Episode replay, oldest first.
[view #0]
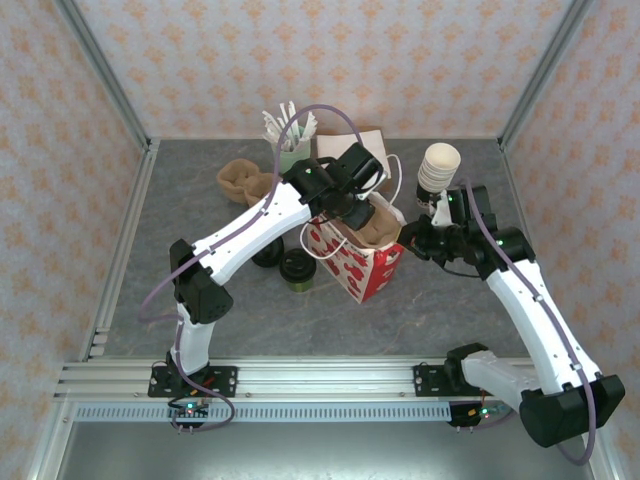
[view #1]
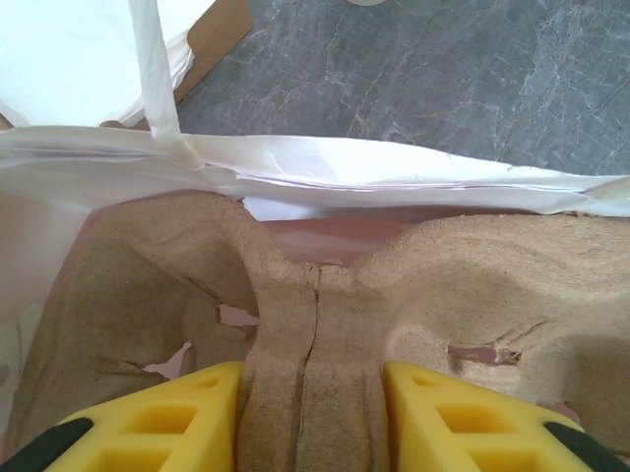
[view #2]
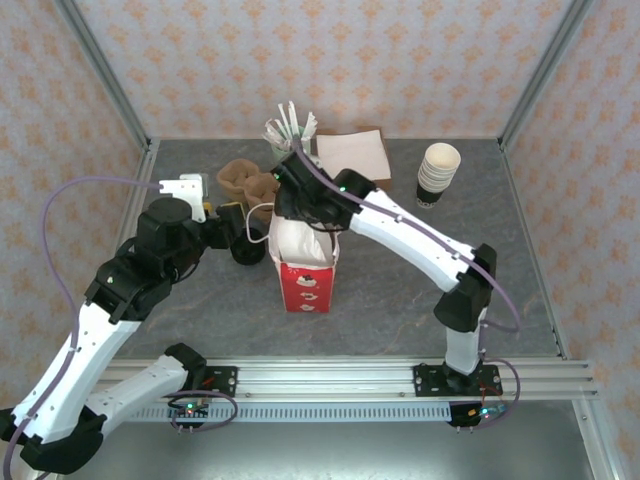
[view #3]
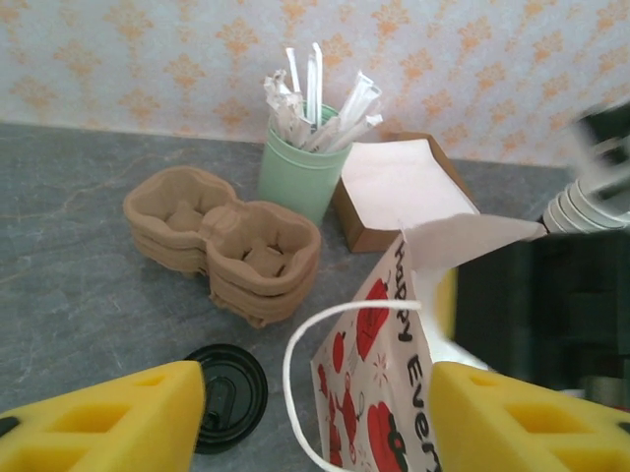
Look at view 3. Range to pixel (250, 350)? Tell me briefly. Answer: Roughly 440 mm from the viewpoint.
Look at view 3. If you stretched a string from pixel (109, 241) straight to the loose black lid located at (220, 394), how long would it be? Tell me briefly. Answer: Estimated: 252 mm.
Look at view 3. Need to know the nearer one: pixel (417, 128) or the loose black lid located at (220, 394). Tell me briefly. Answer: The loose black lid located at (220, 394) is closest.
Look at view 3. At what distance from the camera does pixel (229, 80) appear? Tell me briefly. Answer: Its depth is about 594 mm.
